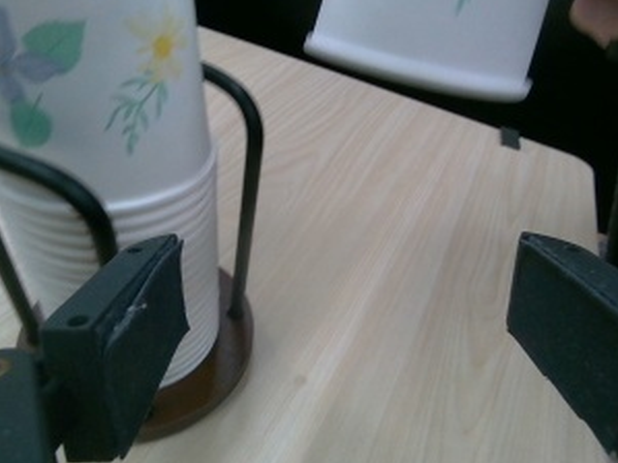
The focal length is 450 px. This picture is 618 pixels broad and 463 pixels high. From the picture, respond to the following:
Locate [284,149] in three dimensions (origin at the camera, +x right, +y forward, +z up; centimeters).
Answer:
(-2.2, 39.0, 7.1)

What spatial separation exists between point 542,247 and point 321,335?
0.170 metres

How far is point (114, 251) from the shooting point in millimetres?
122

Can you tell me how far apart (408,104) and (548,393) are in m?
0.360

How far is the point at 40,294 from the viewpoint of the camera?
0.160m

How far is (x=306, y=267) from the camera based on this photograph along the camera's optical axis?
284mm

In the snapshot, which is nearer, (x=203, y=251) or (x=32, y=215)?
(x=32, y=215)

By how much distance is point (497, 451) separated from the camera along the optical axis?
212 mm

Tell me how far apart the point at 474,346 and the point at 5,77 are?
9.78 inches

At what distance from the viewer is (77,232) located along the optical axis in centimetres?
13.0

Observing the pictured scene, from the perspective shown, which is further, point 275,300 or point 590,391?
point 275,300

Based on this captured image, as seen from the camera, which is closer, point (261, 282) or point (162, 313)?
point (162, 313)

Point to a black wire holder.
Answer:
(251, 172)

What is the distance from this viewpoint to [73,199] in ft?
0.361

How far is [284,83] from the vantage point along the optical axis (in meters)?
0.498

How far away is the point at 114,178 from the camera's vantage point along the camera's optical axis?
124 millimetres

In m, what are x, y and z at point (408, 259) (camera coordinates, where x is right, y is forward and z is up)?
(0.067, 0.306, -0.019)

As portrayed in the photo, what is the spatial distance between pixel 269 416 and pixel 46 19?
17.5 cm
